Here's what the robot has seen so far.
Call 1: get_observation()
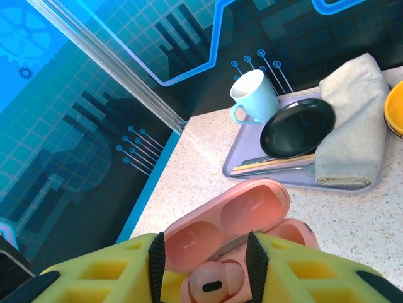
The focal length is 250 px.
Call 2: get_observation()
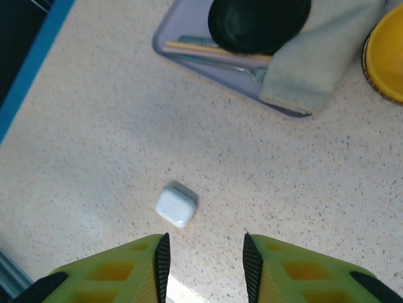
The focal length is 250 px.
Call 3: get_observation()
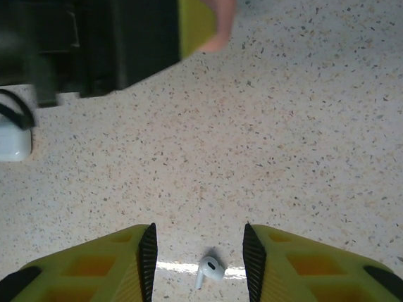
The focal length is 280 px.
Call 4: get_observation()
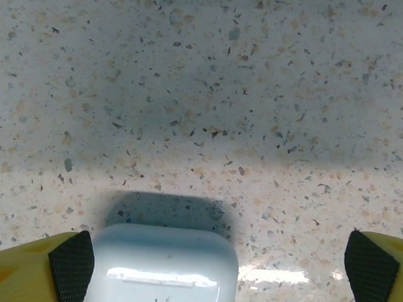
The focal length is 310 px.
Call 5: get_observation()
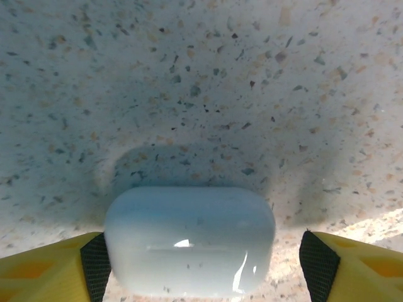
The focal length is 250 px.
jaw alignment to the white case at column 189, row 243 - Left: 0.6 cm, then up: 1.1 cm.
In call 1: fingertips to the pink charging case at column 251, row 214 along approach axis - 1.3 cm.
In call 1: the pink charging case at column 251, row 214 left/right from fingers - Right: 1.9 cm.
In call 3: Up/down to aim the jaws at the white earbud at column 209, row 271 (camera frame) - Down.
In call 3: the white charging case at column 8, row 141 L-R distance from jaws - Left: 20.7 cm.
